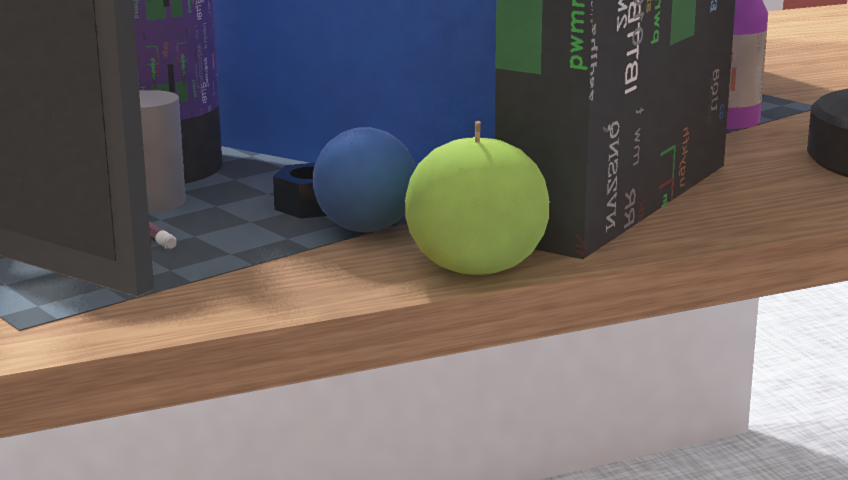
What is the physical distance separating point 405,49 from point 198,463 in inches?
33.99

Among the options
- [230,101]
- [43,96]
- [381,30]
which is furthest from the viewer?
[230,101]

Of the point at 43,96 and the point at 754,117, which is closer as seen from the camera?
the point at 43,96

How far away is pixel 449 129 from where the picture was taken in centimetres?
82.9

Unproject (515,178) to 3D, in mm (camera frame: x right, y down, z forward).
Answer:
(44, -30, 679)

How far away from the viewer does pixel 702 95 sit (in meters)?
0.827

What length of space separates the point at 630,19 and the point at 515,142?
86 millimetres

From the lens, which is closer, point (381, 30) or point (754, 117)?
point (381, 30)

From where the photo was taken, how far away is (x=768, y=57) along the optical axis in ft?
3.855

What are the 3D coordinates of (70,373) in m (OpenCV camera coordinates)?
(-0.154, 0.058, 0.612)

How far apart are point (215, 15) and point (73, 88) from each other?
0.441m

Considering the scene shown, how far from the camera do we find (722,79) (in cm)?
85.0

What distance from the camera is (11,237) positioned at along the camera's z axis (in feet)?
1.684

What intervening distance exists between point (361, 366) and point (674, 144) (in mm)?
247

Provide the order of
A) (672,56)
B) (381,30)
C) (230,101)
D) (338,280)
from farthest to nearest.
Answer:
(230,101), (381,30), (672,56), (338,280)

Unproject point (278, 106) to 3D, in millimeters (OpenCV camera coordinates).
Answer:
(-92, -85, 894)

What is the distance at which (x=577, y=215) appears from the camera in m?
0.722

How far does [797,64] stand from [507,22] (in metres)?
0.513

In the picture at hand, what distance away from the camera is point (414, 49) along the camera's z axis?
0.825m

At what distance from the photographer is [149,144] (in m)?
0.790

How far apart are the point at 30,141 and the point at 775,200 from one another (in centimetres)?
47.5

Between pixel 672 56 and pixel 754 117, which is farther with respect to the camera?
pixel 754 117

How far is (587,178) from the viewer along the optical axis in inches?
28.07
